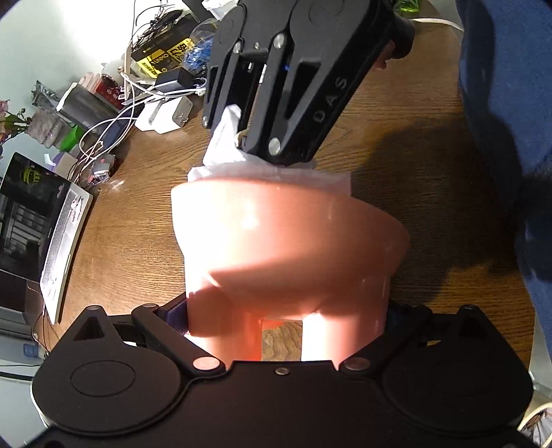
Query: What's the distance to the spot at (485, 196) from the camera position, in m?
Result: 0.157m
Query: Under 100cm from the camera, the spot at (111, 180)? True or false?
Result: true
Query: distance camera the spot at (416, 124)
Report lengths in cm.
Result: 20.1cm
